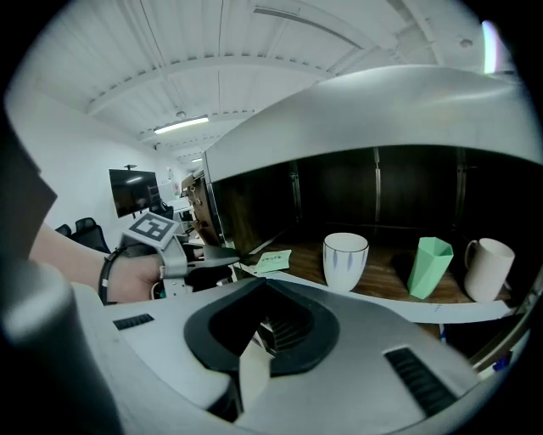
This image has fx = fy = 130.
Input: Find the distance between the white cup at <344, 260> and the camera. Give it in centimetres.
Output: About 17.4 centimetres
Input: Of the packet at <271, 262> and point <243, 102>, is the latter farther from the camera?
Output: Yep
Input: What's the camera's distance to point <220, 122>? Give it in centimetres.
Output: About 265.5 centimetres
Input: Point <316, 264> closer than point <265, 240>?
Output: Yep
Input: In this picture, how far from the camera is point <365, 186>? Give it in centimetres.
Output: About 43.3 centimetres
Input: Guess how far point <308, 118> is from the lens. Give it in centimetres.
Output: About 11.3 centimetres
